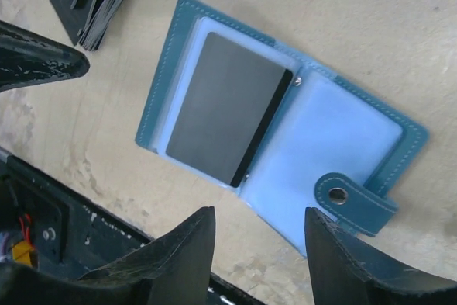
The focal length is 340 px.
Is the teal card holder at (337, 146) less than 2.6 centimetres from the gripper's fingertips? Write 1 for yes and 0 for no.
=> 0
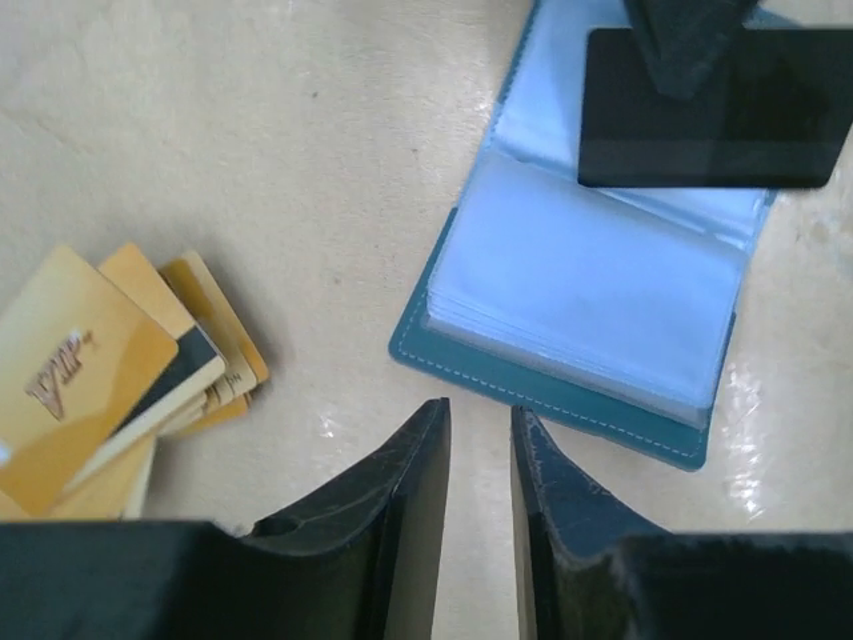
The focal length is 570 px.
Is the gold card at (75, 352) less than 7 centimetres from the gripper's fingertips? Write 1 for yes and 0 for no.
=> 0
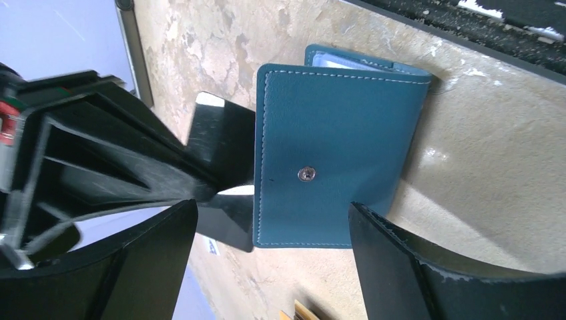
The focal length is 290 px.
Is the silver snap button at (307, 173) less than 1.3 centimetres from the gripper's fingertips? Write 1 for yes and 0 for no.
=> 0
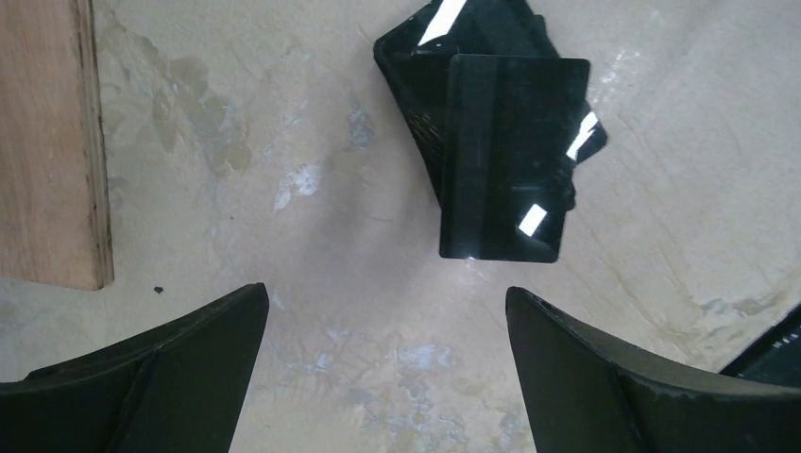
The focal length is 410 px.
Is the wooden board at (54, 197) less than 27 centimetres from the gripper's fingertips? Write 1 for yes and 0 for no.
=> 1
